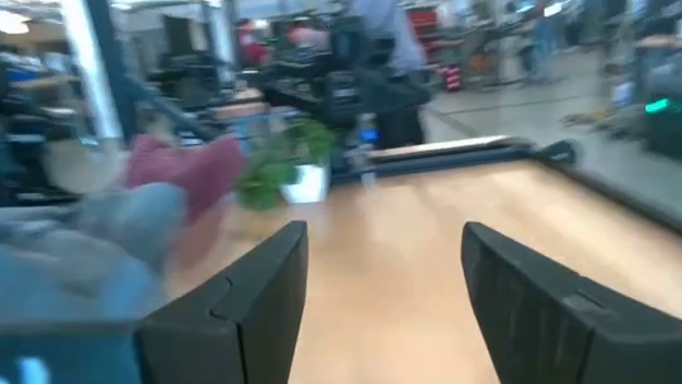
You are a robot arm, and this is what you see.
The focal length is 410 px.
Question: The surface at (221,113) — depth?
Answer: 2101mm

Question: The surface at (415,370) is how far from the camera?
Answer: 330mm

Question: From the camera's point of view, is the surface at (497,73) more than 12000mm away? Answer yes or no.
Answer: No

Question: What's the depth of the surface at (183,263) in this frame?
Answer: 510mm

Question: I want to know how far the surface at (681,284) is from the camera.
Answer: 396mm

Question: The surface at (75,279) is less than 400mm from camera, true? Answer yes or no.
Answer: Yes

